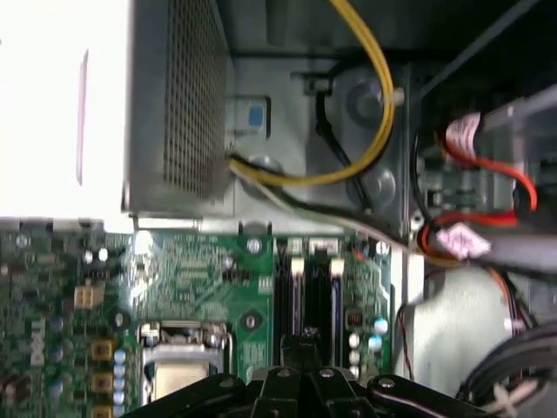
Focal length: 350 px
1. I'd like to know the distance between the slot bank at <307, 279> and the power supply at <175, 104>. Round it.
0.13 meters
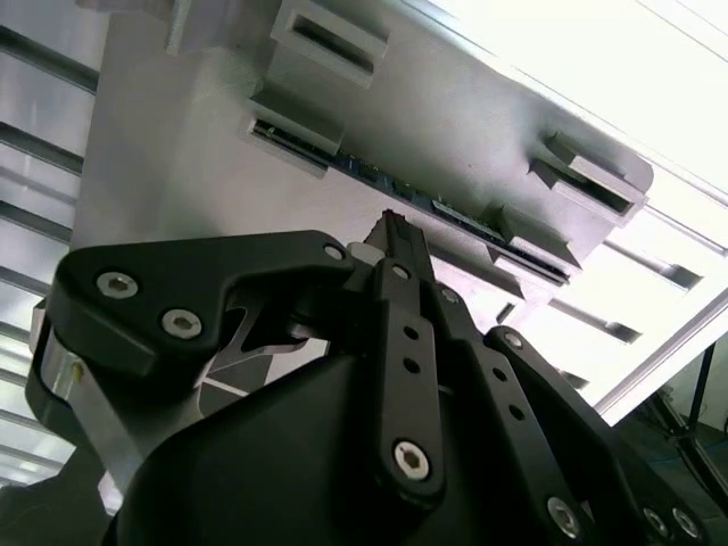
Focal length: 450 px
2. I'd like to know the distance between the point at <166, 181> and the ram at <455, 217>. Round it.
0.12 meters
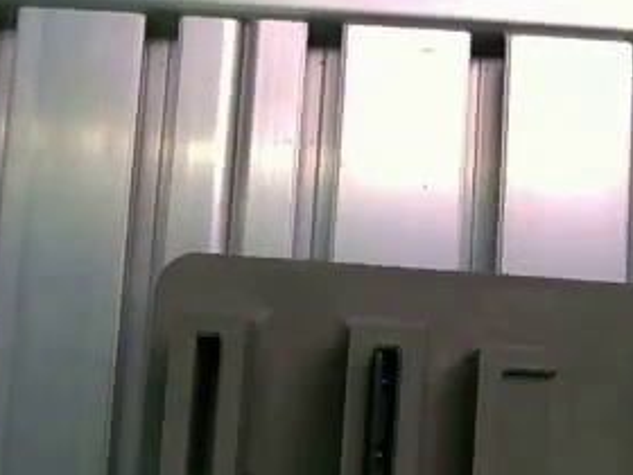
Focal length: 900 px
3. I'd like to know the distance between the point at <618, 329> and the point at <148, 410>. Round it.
0.10 meters
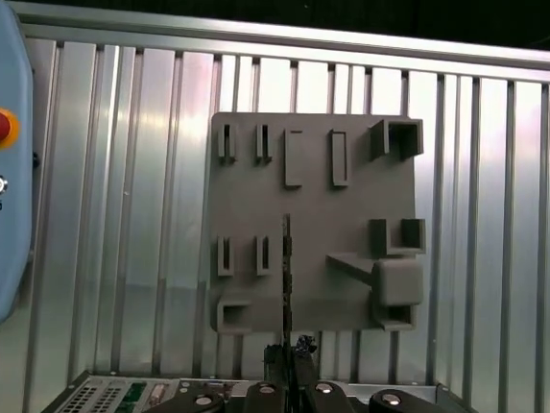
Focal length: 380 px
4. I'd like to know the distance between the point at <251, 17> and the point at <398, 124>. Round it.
0.99 meters
